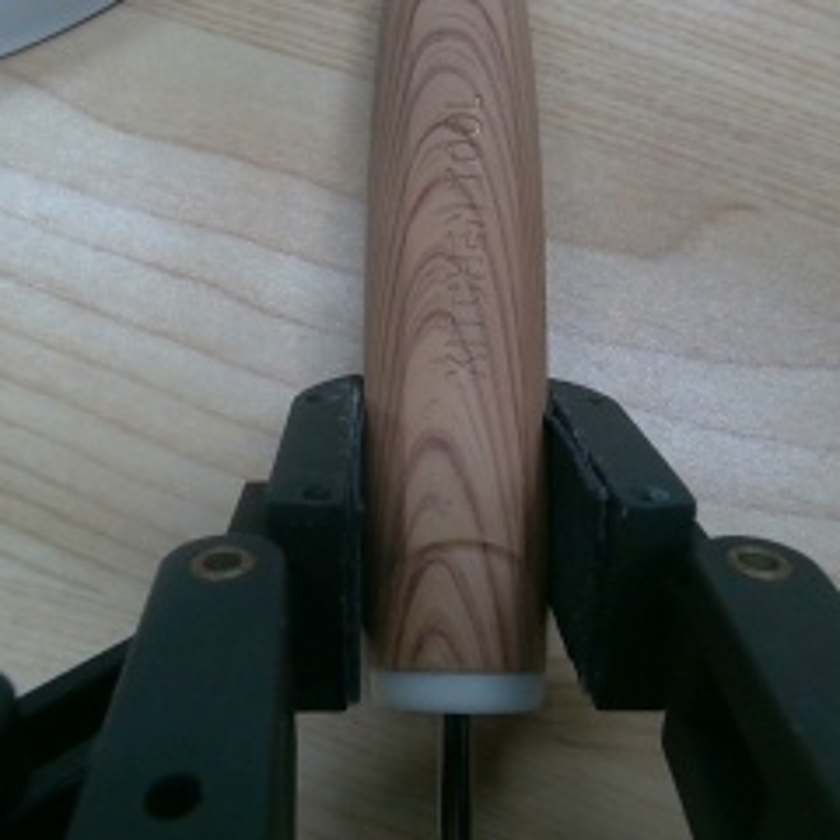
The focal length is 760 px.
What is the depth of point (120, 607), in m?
0.109
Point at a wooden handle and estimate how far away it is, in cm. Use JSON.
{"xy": [453, 306], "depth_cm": 8.5}
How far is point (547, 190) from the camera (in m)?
0.118
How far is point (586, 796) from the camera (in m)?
0.107
